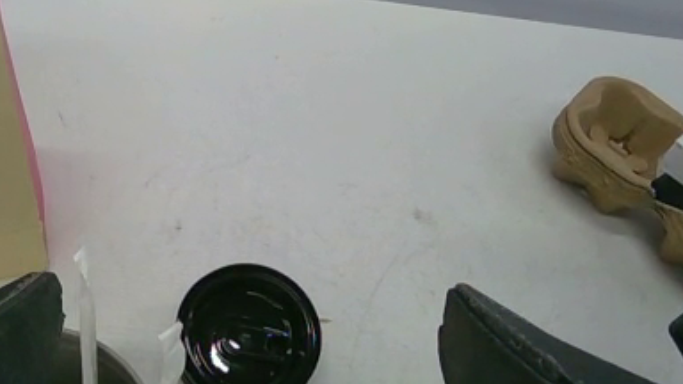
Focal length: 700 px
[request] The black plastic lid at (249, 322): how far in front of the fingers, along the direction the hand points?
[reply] around 14.0 centimetres
